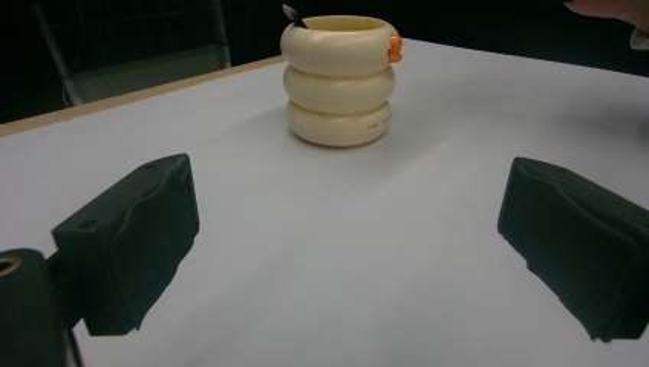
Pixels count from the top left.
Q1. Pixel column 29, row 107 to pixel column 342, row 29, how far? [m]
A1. 1.881 meters.

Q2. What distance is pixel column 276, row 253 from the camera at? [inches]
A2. 8.0 inches.

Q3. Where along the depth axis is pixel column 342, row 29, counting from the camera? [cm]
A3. 32.0 centimeters.

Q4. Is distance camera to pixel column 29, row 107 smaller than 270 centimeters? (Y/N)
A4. Y.

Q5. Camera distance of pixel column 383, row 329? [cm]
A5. 16.1 centimeters.

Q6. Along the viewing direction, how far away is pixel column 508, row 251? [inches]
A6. 8.0 inches.

